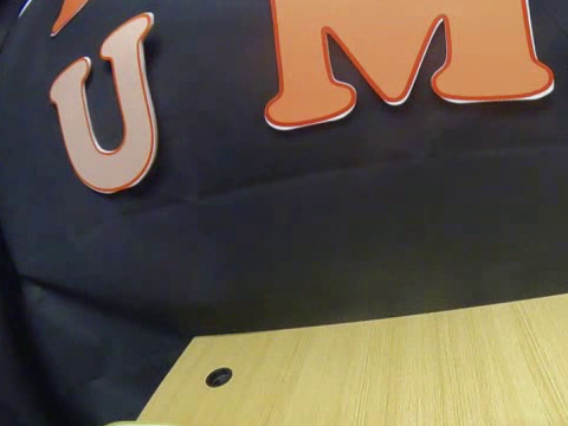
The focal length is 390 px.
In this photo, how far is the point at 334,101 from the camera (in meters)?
0.453

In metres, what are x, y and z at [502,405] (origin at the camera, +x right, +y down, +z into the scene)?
(0.245, 0.262, 0.341)

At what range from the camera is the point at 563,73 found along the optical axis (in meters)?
0.343

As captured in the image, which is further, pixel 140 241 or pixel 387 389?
pixel 140 241

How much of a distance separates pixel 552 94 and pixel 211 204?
0.494 metres

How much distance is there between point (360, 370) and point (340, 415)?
0.095m

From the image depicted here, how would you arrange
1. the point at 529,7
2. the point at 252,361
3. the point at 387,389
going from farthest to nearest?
the point at 252,361, the point at 387,389, the point at 529,7

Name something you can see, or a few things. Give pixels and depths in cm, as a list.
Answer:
- tabletop (515, 378): 37.4 cm

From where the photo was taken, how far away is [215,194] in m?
0.569

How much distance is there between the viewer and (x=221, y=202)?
0.572 meters

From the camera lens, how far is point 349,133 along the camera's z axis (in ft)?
1.532

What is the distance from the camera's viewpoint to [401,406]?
40.8 cm

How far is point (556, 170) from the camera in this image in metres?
0.401

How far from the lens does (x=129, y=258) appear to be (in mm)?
679

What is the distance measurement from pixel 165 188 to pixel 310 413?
1.412 ft

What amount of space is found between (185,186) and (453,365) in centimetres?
49.5

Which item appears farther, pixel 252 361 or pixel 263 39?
pixel 252 361

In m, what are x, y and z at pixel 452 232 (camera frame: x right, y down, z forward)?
(0.234, 0.028, 0.491)
